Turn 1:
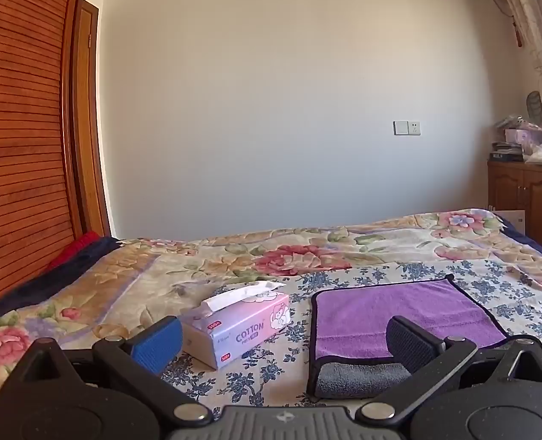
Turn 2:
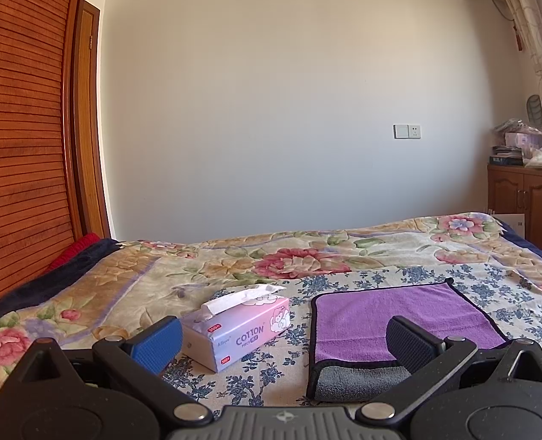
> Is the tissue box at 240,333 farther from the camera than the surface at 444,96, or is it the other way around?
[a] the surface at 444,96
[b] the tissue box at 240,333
[a] the surface at 444,96
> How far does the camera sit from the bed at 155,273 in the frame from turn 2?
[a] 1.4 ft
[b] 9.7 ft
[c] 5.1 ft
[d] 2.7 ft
[d] 2.7 ft
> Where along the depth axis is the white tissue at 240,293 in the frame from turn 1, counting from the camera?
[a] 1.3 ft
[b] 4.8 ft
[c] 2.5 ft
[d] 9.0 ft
[a] 1.3 ft
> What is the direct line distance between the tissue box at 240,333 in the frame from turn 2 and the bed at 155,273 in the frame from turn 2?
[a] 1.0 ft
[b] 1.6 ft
[b] 1.6 ft
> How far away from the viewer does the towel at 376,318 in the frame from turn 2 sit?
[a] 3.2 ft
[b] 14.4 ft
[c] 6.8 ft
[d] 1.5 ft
[d] 1.5 ft
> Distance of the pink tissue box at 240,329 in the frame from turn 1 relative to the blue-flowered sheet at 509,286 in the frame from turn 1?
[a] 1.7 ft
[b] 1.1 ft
[a] 1.7 ft
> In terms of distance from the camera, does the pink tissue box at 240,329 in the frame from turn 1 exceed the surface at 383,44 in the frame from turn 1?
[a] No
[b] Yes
[a] No
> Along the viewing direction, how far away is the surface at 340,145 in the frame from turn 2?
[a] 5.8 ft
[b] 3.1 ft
[a] 5.8 ft
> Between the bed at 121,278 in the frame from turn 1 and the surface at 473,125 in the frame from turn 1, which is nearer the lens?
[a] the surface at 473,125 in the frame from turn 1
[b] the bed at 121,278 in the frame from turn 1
[b] the bed at 121,278 in the frame from turn 1
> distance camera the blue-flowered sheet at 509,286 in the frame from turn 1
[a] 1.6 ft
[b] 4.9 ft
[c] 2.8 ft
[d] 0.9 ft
[a] 1.6 ft
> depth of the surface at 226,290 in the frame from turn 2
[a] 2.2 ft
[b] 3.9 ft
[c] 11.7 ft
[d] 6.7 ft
[a] 2.2 ft
